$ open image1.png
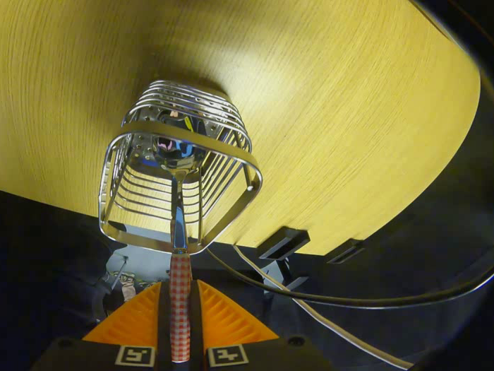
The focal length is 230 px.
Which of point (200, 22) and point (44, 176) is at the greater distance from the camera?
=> point (44, 176)
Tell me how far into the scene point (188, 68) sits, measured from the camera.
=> 0.154 m
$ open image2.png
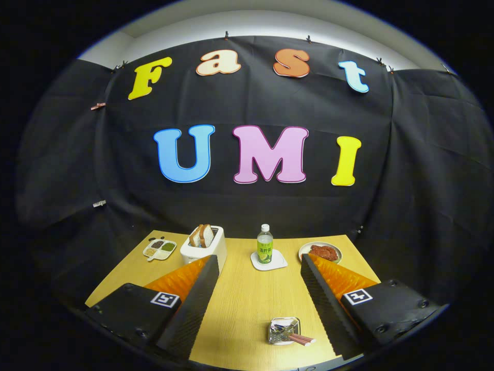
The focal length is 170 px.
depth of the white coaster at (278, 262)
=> 0.640 m
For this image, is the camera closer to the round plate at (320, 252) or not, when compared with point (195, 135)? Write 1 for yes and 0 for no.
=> 1
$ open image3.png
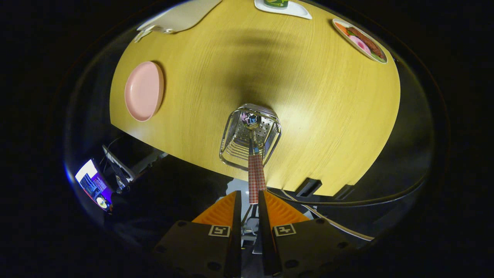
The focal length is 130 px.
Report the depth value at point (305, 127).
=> 0.250 m
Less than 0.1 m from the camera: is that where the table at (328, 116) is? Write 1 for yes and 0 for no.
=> 0
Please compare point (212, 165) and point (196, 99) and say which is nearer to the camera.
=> point (196, 99)
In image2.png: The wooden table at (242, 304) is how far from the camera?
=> 0.425 m
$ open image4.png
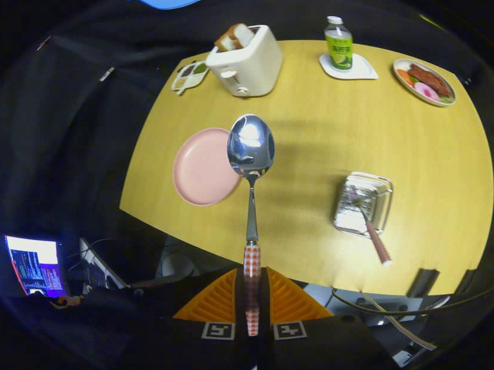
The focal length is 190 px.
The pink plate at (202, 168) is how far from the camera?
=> 0.489 m
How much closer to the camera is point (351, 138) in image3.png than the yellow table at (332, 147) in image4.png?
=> 0.135 m
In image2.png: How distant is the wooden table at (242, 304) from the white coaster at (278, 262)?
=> 0.277 m
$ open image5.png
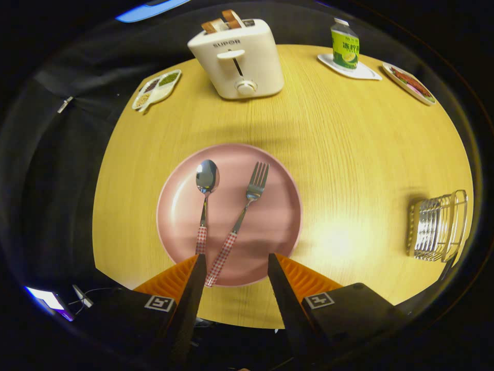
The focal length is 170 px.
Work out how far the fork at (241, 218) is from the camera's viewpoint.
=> 0.224 m
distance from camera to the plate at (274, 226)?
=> 0.213 m
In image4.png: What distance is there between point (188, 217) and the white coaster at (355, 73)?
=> 0.628 m
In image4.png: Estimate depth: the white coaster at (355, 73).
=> 0.363 m
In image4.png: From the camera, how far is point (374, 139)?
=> 0.331 m
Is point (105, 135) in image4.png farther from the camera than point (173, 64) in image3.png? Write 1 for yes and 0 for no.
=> 1
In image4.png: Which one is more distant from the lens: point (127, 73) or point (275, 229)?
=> point (127, 73)
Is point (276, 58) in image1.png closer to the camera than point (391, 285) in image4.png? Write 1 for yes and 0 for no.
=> 1
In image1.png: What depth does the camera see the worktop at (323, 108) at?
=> 0.194 m
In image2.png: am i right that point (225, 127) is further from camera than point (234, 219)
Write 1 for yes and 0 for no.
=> 0
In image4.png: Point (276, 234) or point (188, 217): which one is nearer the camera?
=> point (276, 234)
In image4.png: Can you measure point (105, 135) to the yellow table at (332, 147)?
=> 1.104 m
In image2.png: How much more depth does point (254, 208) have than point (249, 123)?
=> 0.130 m
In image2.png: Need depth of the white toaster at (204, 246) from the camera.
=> 0.579 m
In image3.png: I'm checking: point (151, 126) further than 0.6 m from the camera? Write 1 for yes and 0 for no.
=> 0
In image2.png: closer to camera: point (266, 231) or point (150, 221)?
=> point (266, 231)
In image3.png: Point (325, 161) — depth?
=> 0.283 m
